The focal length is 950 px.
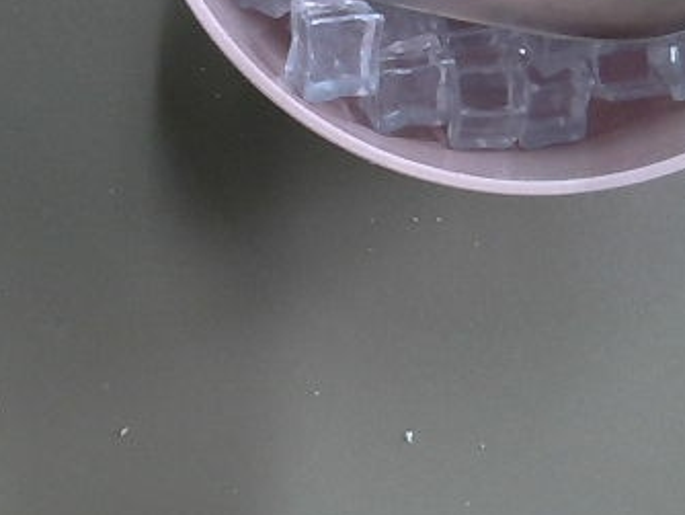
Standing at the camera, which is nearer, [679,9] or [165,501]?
[679,9]

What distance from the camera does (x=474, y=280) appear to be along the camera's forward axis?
0.331 meters

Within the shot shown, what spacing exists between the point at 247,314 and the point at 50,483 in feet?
0.296

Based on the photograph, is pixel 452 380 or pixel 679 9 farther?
pixel 452 380

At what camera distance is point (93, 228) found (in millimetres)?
328

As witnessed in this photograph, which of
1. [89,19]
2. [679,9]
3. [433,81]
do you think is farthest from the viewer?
[89,19]

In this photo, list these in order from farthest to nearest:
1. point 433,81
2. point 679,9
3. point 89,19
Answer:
point 89,19
point 433,81
point 679,9

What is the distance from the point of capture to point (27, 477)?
0.329 meters

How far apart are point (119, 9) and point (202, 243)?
87 mm

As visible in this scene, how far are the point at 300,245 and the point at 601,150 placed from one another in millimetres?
110

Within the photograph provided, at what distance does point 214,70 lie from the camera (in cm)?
32.7

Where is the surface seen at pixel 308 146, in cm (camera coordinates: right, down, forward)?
(-1.2, -3.9, 32.9)

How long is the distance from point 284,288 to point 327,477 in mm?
67

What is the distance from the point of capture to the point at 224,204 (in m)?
0.329

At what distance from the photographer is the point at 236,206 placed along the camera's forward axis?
12.94 inches

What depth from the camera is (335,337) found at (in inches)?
13.00

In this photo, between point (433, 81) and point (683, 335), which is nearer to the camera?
point (433, 81)

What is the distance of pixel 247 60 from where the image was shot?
23.0 centimetres

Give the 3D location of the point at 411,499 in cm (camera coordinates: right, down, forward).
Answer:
(2.4, 8.4, 33.2)

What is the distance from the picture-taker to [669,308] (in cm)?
33.2

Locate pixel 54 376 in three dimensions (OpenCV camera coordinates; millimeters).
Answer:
(-101, 41, 329)

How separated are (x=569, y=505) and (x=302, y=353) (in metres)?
0.106

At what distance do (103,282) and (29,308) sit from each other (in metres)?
0.027
